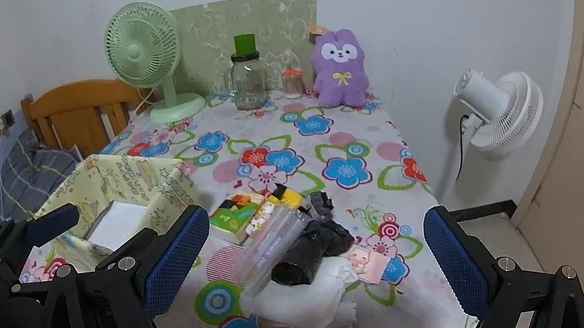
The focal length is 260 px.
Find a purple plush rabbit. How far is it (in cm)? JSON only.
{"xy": [339, 68], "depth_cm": 61.9}
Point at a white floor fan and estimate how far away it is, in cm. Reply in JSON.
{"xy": [499, 110], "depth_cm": 59.4}
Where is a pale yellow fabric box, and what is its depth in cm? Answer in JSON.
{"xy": [136, 182], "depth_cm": 30.1}
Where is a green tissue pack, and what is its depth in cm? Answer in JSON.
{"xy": [236, 216], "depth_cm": 29.9}
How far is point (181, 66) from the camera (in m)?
0.720
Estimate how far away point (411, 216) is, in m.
0.321
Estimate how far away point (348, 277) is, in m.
0.222
